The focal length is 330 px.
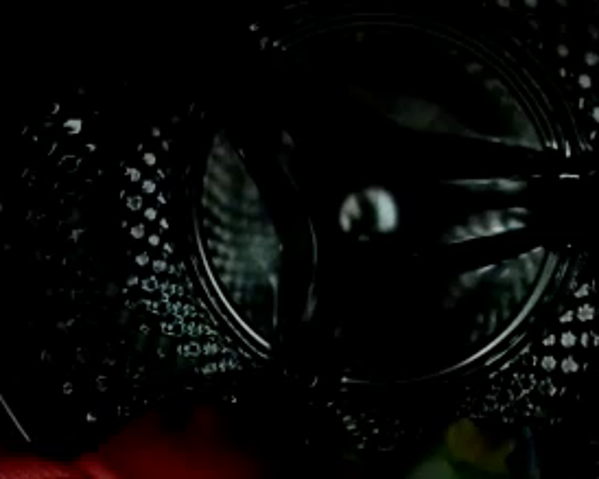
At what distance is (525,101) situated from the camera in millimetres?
333

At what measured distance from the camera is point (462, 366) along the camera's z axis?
0.403m

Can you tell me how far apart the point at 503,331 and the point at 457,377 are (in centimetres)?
8.7

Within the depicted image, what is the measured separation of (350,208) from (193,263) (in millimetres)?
224

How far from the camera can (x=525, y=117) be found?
0.336m

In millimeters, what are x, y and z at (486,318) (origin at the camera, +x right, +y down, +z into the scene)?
(245, 93, 393)

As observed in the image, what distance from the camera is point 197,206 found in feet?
1.460

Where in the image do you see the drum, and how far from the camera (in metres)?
(405, 208), 0.413 metres

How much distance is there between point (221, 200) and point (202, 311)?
0.514 feet

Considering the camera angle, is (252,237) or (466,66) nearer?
(466,66)

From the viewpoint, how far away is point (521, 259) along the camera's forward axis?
0.369m

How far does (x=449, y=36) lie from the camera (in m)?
0.342

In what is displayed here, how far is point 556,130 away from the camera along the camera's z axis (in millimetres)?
322

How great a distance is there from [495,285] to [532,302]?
0.173 ft

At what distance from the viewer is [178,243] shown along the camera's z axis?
42.3cm

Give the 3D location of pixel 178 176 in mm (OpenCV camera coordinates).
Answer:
(-155, -86, 417)
